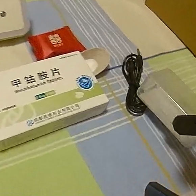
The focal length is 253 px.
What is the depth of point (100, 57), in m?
0.30
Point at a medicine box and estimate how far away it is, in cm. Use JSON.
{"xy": [42, 102], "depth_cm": 24.0}
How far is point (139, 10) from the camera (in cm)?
38.9
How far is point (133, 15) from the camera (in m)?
0.38
